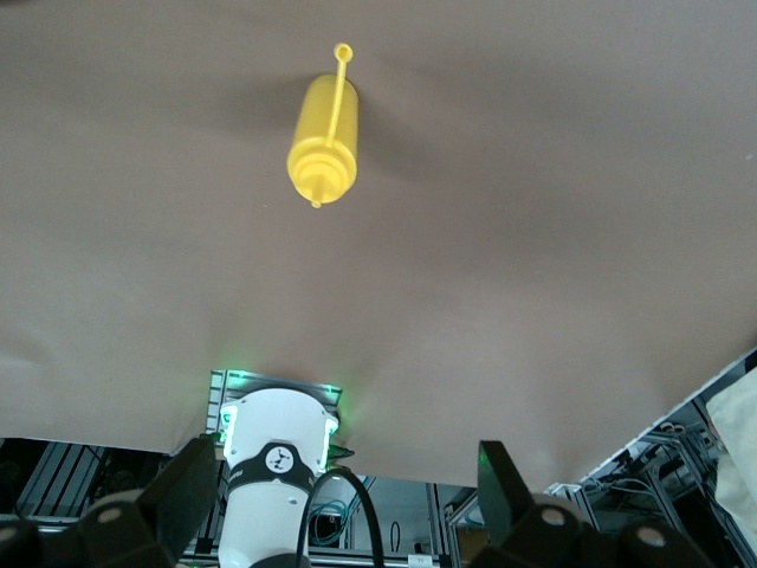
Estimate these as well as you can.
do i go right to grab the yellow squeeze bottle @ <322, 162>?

no

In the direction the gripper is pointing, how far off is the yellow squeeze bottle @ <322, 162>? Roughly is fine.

around 6 in

